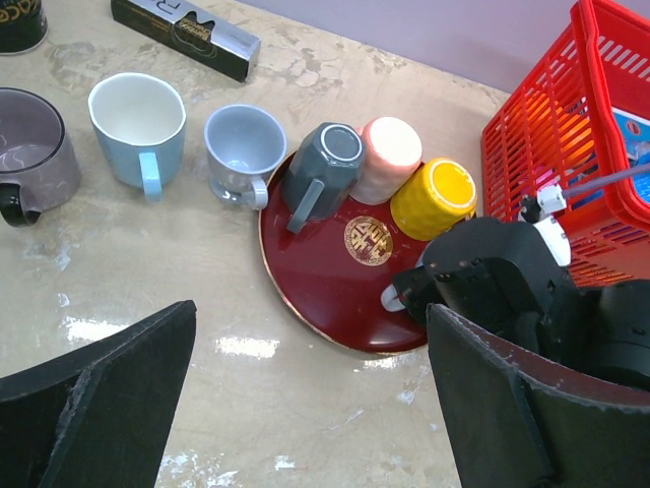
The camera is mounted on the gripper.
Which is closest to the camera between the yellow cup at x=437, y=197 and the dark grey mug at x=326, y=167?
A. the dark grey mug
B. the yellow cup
A
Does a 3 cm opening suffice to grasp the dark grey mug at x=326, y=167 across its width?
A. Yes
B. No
B
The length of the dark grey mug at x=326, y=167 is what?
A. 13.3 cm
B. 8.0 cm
A
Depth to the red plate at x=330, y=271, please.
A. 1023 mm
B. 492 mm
B
